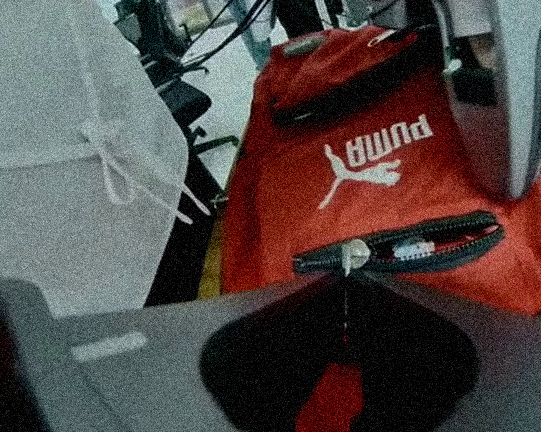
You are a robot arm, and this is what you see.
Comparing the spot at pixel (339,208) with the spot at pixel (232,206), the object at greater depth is the spot at pixel (232,206).
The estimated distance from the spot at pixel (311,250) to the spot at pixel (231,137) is 171.3 cm.
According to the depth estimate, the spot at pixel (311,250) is 14.6 cm from the camera.
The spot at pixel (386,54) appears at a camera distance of 13.9 cm.
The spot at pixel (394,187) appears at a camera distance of 11.8 cm.
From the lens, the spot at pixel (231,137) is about 171.5 cm away.
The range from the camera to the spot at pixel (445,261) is 9.5 cm.
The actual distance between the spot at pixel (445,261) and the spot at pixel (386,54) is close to 16.6 cm.
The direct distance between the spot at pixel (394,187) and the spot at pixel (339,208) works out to 3.7 cm.
